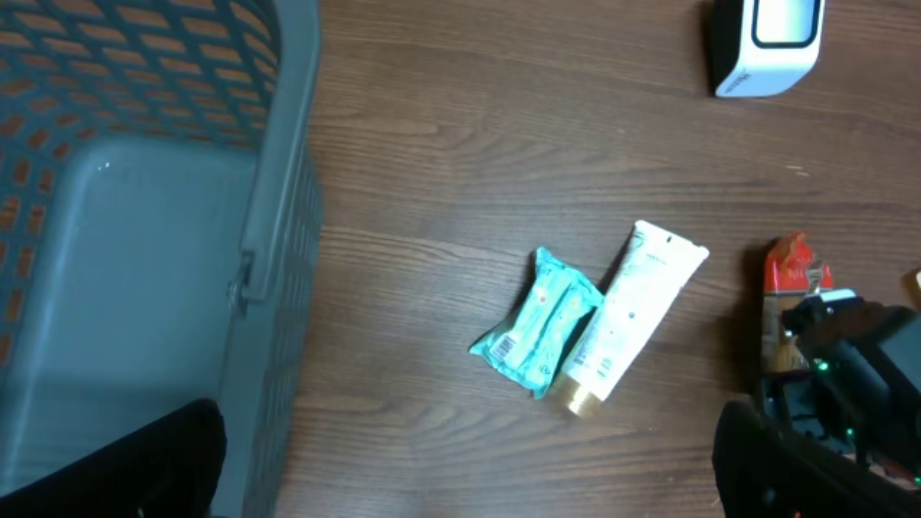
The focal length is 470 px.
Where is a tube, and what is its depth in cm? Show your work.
Pixel: (664, 258)
Endpoints: (581, 416), (674, 234)
Size in the image = √((674 - 581)² + (416 - 234)²) = 204 px
Physical size ≈ 20.4 cm
Depth = focal length · physical size / size in the image = 470 · 20.4 / 204 = 47.0 cm
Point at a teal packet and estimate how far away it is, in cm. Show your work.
Pixel: (520, 347)
Endpoints: (505, 375), (577, 269)
Size in the image = √((577 - 505)² + (375 - 269)²) = 128 px
Physical size ≈ 12.3 cm
Depth = focal length · physical size / size in the image = 470 · 12.3 / 128 = 45.2 cm
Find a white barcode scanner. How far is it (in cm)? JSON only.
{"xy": [766, 30], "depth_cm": 46.9}
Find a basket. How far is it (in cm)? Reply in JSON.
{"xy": [161, 193], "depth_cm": 45.1}
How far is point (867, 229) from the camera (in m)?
0.53
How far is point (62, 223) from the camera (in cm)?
43.1
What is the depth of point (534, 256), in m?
0.48
